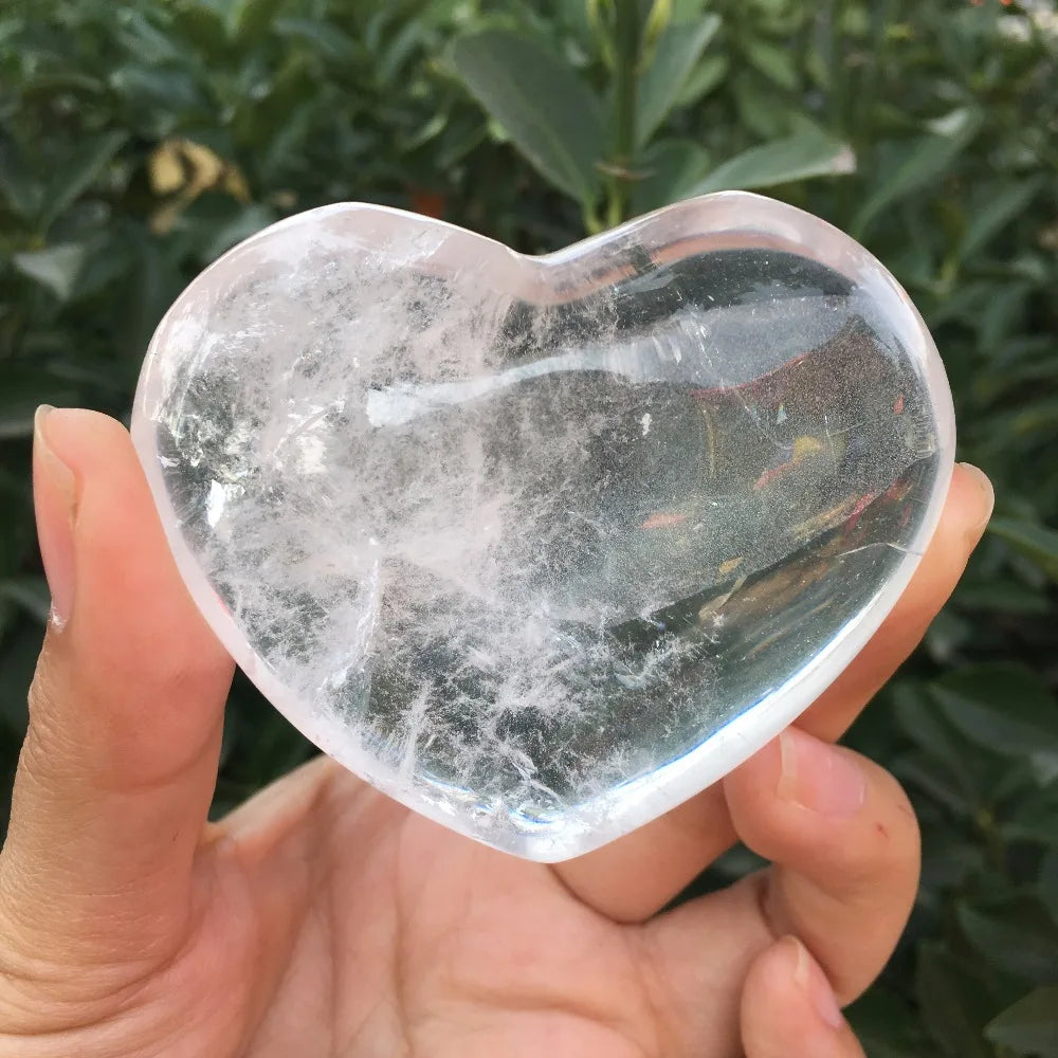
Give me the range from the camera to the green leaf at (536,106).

about 299mm

